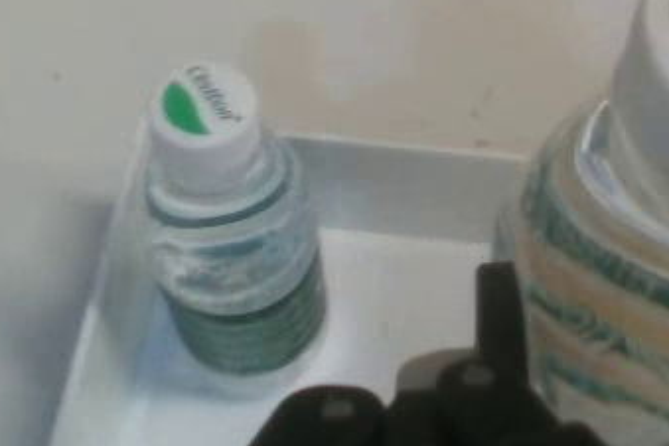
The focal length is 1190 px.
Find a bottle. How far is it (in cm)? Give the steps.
Pixel: (229, 233)
Endpoints: (148, 221), (316, 221)
Apparent size = 316 - 148 = 168 px
Actual size ≈ 5.9 cm
Depth = focal length × actual size / apparent size = 1190 × 5.9 / 168 = 41.8 cm
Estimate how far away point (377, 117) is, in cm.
59.0
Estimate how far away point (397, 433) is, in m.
0.134
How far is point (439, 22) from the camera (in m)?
0.626
